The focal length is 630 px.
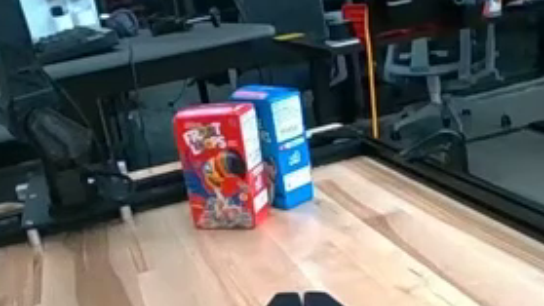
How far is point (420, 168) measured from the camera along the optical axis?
28.23 inches

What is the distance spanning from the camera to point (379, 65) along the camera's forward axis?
125.06 inches

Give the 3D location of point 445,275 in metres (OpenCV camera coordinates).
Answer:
(0.137, 0.097, 0.498)

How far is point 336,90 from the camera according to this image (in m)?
3.018

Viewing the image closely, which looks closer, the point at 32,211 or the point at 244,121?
the point at 244,121

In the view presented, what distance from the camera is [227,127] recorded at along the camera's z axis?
628 millimetres

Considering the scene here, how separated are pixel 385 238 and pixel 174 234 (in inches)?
8.90

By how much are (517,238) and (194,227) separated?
32.5 centimetres

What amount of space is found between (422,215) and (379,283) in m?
0.141

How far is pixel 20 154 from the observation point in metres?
1.078

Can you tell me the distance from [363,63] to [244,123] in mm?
2270

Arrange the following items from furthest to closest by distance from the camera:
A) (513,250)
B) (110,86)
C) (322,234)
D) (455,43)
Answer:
(455,43) → (110,86) → (322,234) → (513,250)

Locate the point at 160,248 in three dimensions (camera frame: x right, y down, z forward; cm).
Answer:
(-11.4, 9.8, 63.8)

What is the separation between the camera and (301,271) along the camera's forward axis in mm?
543

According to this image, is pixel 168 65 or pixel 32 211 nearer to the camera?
pixel 32 211

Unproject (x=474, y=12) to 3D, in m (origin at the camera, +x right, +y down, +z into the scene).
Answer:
(0.785, -0.540, 2.546)

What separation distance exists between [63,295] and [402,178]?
1.278 ft

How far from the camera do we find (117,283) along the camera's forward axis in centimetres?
57.2

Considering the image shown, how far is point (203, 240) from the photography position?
25.14 inches

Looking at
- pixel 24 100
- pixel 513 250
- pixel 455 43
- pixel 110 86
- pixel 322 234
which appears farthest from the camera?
pixel 455 43

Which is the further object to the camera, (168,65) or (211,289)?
(168,65)

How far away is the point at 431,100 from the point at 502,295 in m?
3.198

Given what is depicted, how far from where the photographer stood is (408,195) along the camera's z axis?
67.0 cm
